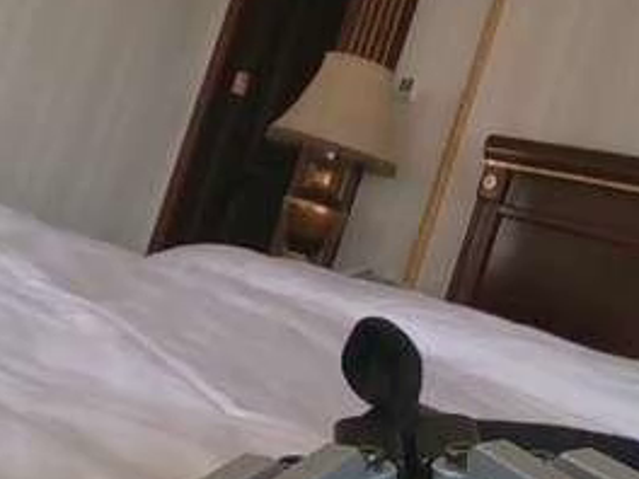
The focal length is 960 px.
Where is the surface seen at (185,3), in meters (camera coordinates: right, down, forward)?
(-0.571, -1.011, 4.075)

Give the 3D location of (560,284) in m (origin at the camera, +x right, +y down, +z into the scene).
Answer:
(0.648, 0.119, 2.551)

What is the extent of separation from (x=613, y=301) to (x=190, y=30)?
94.20 inches

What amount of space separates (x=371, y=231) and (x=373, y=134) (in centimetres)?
36.3

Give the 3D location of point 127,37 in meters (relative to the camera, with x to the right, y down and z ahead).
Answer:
(-0.789, -0.835, 3.937)

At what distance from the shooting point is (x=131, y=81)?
3991 mm

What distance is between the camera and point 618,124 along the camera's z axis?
2.57m

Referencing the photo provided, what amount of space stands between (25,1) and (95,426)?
3.51 meters

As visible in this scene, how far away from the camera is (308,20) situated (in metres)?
4.17

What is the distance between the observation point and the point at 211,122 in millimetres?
4117

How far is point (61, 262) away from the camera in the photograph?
1028 millimetres

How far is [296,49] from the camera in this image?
4170 millimetres

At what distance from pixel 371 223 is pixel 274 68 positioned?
1.27m

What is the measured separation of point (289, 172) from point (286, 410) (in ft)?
11.34

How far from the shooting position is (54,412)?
44.8 centimetres

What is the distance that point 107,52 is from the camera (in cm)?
389.7

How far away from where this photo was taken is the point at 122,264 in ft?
4.09
